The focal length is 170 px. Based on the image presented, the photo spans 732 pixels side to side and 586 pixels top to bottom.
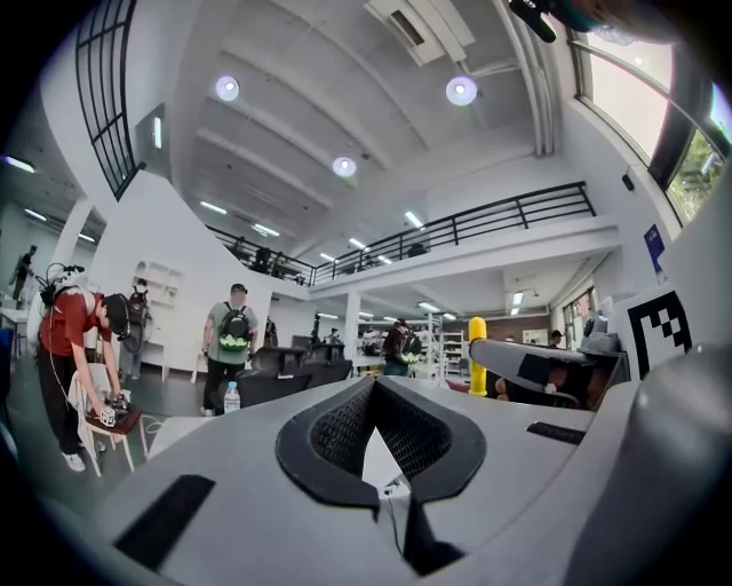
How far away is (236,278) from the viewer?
295.5 centimetres

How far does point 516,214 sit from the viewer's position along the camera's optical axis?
2.330 metres

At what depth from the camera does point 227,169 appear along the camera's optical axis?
3871 millimetres

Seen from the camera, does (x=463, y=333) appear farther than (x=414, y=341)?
Yes

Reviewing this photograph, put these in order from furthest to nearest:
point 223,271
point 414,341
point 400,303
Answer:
1. point 400,303
2. point 223,271
3. point 414,341

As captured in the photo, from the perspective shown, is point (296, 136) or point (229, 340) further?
point (296, 136)

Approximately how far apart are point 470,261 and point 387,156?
148.43 inches

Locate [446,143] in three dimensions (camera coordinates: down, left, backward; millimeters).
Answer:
(-3742, -1958, -3353)

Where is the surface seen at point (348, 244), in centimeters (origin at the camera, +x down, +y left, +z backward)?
(-214.2, 93.5, -762.8)

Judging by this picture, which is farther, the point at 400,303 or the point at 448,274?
the point at 400,303

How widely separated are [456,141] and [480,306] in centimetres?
524.1

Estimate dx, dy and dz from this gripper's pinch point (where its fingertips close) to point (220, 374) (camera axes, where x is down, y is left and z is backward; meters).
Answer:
(0.906, 1.719, -1.401)

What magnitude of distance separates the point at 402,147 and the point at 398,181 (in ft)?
3.105

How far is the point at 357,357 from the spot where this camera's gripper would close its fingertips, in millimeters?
3898

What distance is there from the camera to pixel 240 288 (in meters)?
1.778

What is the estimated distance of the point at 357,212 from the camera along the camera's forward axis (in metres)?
5.090

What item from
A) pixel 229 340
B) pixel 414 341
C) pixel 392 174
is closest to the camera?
pixel 229 340

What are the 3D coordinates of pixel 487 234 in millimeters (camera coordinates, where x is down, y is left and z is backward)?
(-1031, -2124, -2657)

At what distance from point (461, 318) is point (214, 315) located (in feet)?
25.153

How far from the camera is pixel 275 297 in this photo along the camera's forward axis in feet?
17.183

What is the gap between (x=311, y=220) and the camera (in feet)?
21.367

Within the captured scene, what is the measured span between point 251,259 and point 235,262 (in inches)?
83.97

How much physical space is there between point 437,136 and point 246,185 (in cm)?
600.0

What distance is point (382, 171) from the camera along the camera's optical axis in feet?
15.067

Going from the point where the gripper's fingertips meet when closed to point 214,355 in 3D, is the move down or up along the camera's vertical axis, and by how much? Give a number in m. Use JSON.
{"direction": "down", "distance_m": 0.648}

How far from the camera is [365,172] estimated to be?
15.325ft

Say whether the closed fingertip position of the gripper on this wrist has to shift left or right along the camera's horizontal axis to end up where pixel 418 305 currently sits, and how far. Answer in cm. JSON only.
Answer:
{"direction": "right", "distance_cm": 138.7}
